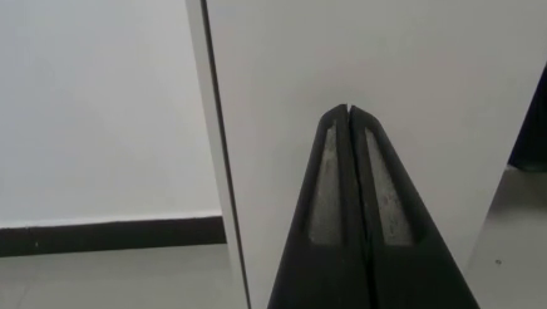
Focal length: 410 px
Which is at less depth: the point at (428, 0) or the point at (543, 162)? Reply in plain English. The point at (428, 0), by the look of it.
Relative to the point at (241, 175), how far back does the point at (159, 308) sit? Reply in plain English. Approximately 34.5 centimetres.
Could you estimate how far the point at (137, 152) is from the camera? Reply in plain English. About 58.9 centimetres.
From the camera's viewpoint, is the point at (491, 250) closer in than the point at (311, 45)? no
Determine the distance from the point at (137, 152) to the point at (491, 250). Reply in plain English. Just about 49.8 centimetres.
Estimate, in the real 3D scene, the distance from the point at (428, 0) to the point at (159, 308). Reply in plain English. Roughly 57.1 centimetres in a straight line.
